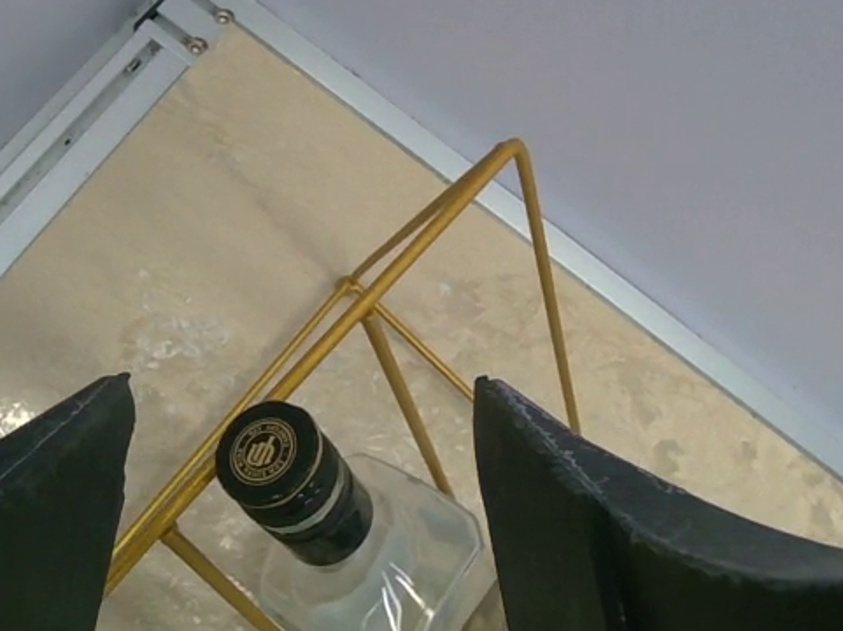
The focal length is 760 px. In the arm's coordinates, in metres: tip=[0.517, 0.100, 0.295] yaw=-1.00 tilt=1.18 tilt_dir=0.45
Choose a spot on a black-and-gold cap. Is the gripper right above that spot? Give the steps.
Black-and-gold cap: pixel (286, 479)
Where the gripper would land: (254, 421)
Offset right in the image: about 0.007 m
Offset up in the image: about -0.014 m
Image right, in the arm's axes = (cos(yaw), sin(yaw)) = (cos(-1.00), sin(-1.00)) = (0.540, -0.841)
Image up, in the arm's axes = (-sin(yaw), cos(yaw)) = (0.841, 0.540)
Move = offset right * image right + offset up * image up = 0.007 * (0.540, -0.841) + (-0.014) * (0.841, 0.540) = (-0.008, -0.013) m
Target = tip + move = (0.517, 0.100) + (-0.008, -0.013) = (0.509, 0.087) m
Distance to move = sqrt((-0.008)^2 + (-0.013)^2) = 0.015 m
Lined up (within 0.02 m)? 0.015 < 0.02, so yes
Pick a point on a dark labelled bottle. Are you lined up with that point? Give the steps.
Dark labelled bottle: pixel (379, 593)
Where the gripper would land: (254, 421)
Offset right in the image: about 0.049 m
Offset up in the image: about -0.046 m
Image right, in the arm's axes = (cos(yaw), sin(yaw)) = (cos(-1.00), sin(-1.00)) = (0.540, -0.841)
Image up, in the arm's axes = (-sin(yaw), cos(yaw)) = (0.841, 0.540)
Move = offset right * image right + offset up * image up = 0.049 * (0.540, -0.841) + (-0.046) * (0.841, 0.540) = (-0.012, -0.066) m
Target = tip + move = (0.517, 0.100) + (-0.012, -0.066) = (0.505, 0.034) m
Distance to move = sqrt((-0.012)^2 + (-0.066)^2) = 0.067 m
Lined up (within 0.02 m)? 0.067 >= 0.02, so no
